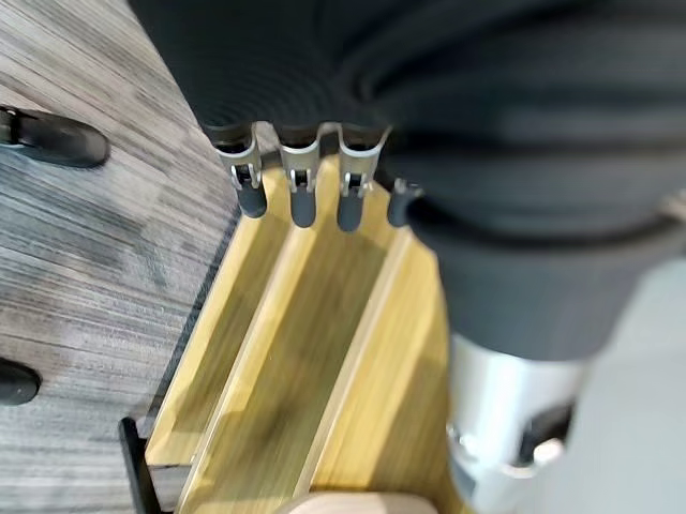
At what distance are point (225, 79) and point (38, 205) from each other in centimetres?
58.8

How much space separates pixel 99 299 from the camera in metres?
0.537

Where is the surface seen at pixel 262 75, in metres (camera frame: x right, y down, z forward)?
(-0.018, -0.042, 0.069)

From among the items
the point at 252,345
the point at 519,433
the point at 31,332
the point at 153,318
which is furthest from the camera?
the point at 153,318

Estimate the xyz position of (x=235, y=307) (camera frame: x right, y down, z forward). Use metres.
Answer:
(-0.200, 0.052, 0.579)

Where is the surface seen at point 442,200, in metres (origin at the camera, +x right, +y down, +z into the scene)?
(0.018, -0.015, 0.066)

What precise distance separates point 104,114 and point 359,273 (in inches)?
18.08

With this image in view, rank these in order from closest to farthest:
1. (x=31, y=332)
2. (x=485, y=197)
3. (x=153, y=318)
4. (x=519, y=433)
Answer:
1. (x=485, y=197)
2. (x=519, y=433)
3. (x=31, y=332)
4. (x=153, y=318)

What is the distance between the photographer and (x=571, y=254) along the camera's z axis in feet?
0.186

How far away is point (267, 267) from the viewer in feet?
1.965

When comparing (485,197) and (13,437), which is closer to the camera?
(485,197)

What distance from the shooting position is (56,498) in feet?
1.783

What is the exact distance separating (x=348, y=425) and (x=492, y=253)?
25.4 centimetres

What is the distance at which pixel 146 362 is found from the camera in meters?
0.596

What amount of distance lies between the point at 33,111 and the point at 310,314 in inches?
18.42

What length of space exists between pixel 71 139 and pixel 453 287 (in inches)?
23.52

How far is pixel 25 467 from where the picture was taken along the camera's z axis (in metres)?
0.511

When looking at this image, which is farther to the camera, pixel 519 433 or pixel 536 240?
pixel 519 433

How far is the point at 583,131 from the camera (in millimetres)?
41

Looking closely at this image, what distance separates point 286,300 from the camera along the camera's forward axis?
43.1 centimetres

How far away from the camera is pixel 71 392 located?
535 mm

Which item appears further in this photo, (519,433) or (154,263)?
(154,263)

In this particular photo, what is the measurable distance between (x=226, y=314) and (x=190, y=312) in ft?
0.347
